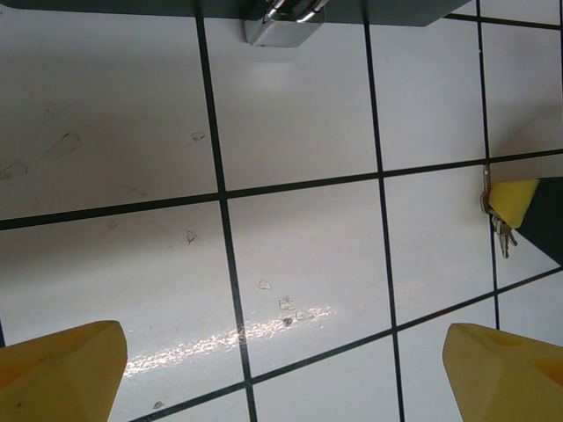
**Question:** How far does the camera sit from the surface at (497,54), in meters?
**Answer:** About 0.252 meters

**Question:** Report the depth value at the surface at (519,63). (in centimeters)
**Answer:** About 26.3 centimeters

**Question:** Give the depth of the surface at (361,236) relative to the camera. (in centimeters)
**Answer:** About 20.9 centimeters

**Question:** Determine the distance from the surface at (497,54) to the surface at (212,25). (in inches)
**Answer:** About 8.3 inches

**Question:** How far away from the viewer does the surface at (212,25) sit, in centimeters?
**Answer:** About 16.8 centimeters

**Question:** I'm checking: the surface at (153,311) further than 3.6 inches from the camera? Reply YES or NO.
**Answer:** YES

